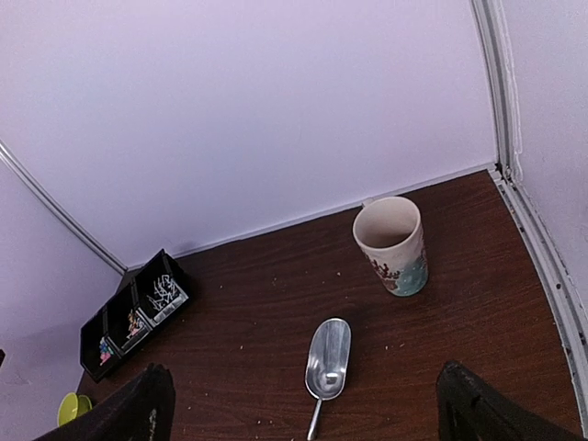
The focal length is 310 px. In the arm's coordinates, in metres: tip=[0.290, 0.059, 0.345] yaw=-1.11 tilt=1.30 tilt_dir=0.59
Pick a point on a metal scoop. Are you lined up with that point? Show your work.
Metal scoop: at (332, 340)
Where the gripper would land if it went straight down: below the picture
Gap right in the picture ~ -0.091 m
Gap up in the picture ~ 0.167 m
Picture right, in the arm's axes = (cos(yaw), sin(yaw)) = (cos(-1.11), sin(-1.11)) = (0.445, -0.896)
Picture up, in the arm's axes = (-sin(yaw), cos(yaw)) = (0.896, 0.445)
Move = gap right * picture right + gap up * picture up = -0.091 * (0.445, -0.896) + 0.167 * (0.896, 0.445) = (0.109, 0.156) m
New position = tip + move = (0.290, 0.059) + (0.109, 0.156) = (0.399, 0.215) m
Distance to move = sqrt(0.109**2 + 0.156**2) = 0.190 m
Lined up (within 0.02 m)? 0.190 >= 0.02, so no
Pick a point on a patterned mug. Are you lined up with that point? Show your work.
Patterned mug: at (387, 227)
Where the gripper would land if it went straight down: below the picture
Gap right in the picture ~ 0.027 m
Gap up in the picture ~ 0.293 m
Picture right, in the arm's axes = (cos(yaw), sin(yaw)) = (cos(-1.11), sin(-1.11)) = (0.445, -0.896)
Picture up, in the arm's axes = (-sin(yaw), cos(yaw)) = (0.896, 0.445)
Move = gap right * picture right + gap up * picture up = 0.027 * (0.445, -0.896) + 0.293 * (0.896, 0.445) = (0.275, 0.106) m
New position = tip + move = (0.290, 0.059) + (0.275, 0.106) = (0.565, 0.165) m
Distance to move = sqrt(0.275**2 + 0.106**2) = 0.295 m
Lined up (within 0.02 m)? 0.295 >= 0.02, so no
